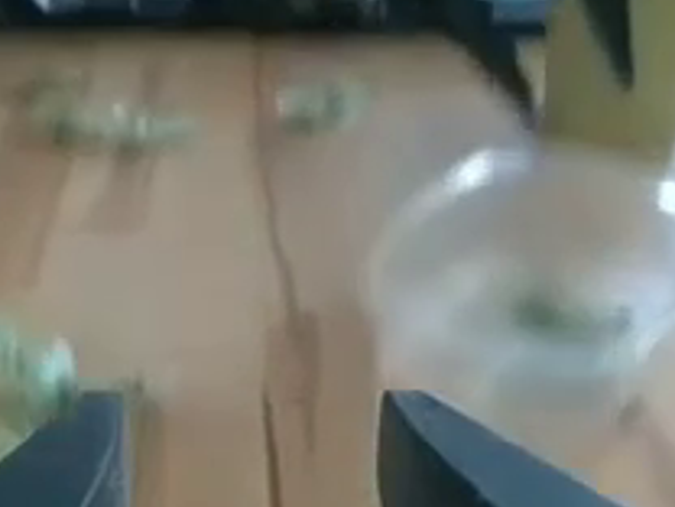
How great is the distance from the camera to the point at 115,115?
578mm

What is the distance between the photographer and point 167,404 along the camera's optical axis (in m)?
0.35

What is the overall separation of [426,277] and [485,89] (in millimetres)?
258

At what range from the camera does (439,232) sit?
42.7 centimetres

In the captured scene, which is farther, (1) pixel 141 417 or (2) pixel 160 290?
(2) pixel 160 290

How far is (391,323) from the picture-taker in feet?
1.34

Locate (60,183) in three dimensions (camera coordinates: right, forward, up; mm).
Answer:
(-134, 500, 34)

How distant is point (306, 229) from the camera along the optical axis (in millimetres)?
477

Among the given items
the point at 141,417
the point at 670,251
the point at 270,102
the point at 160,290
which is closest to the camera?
the point at 141,417

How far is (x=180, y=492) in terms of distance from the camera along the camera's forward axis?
0.32 metres

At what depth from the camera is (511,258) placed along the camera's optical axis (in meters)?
0.45

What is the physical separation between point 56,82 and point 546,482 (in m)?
0.58

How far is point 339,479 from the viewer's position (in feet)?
1.08

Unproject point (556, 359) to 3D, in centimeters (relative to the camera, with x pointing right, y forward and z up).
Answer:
(7.3, 37.6, -3.6)

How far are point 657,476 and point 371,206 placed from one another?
199 mm

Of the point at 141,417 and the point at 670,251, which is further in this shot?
the point at 670,251

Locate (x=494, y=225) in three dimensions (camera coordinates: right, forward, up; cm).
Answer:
(6.2, 44.7, 1.1)

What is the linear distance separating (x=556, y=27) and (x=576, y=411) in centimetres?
28.5

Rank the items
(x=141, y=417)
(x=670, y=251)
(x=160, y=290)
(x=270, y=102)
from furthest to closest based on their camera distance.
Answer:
1. (x=270, y=102)
2. (x=670, y=251)
3. (x=160, y=290)
4. (x=141, y=417)

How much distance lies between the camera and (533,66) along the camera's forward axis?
2.306ft

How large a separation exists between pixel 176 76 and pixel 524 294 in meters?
0.30

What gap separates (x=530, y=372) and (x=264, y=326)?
98 millimetres
